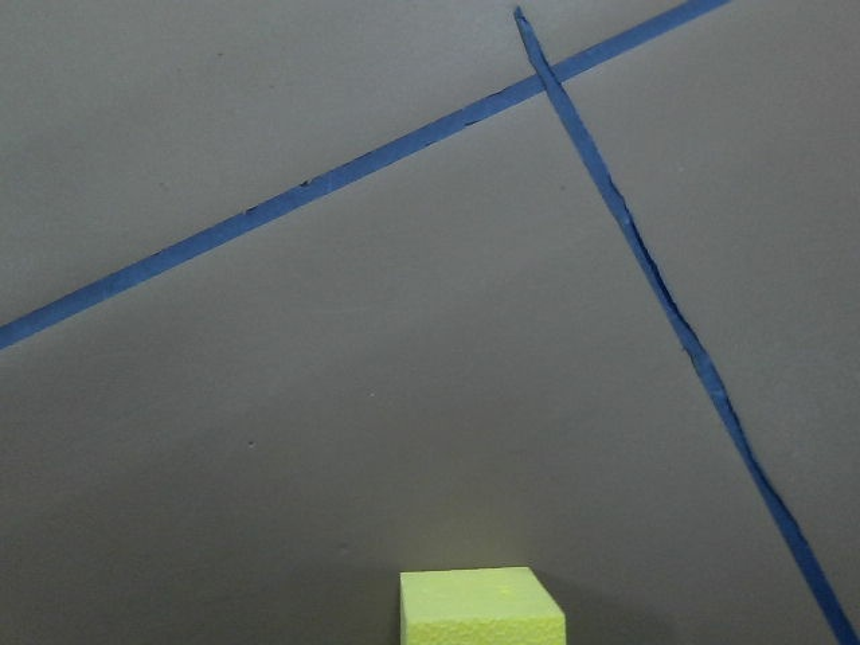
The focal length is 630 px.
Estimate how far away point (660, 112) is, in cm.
32.2
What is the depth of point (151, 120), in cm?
30.3
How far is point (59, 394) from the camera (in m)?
0.29
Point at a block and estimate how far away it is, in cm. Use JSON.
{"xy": [466, 605], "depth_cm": 24.5}
